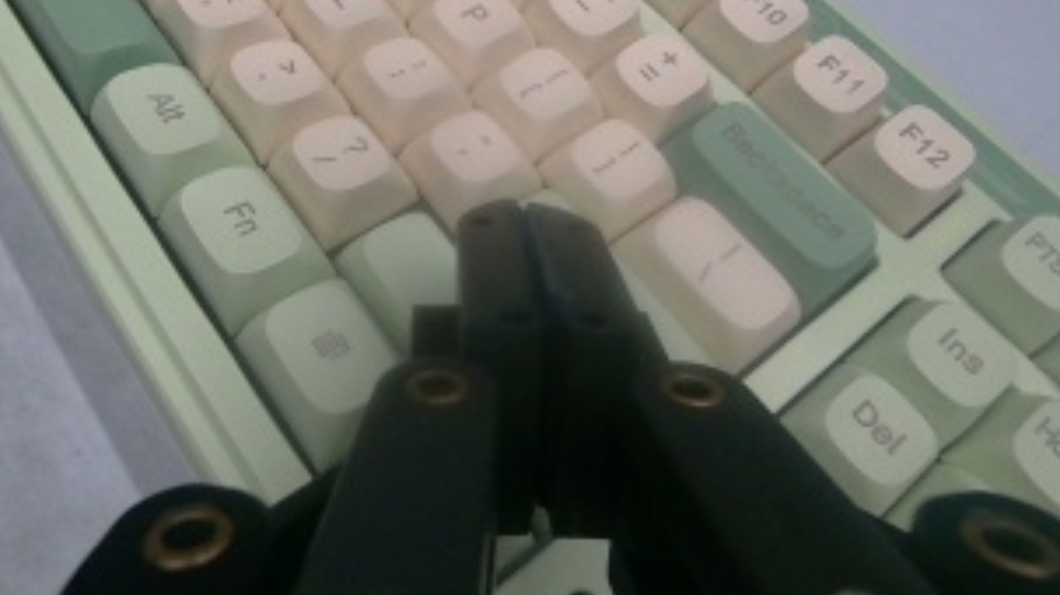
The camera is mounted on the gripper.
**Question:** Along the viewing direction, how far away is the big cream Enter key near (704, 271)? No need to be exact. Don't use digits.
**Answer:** Twelve centimetres

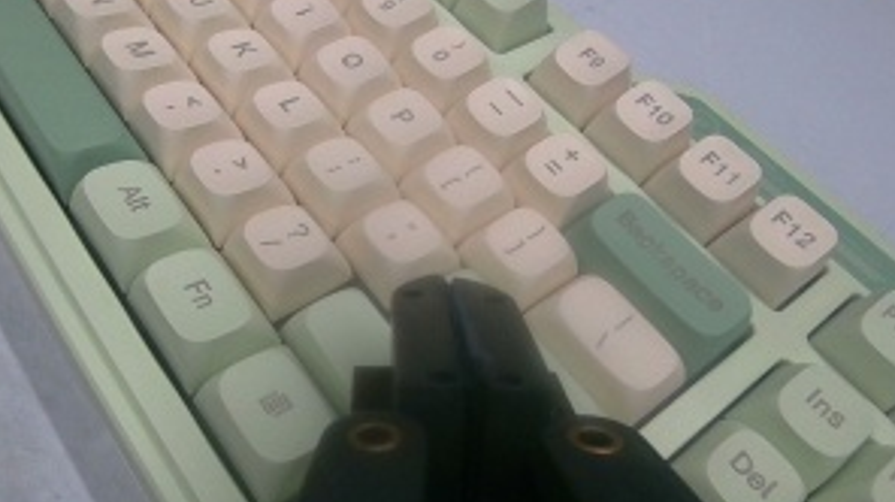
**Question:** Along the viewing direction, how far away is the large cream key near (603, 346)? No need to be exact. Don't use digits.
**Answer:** Eleven centimetres

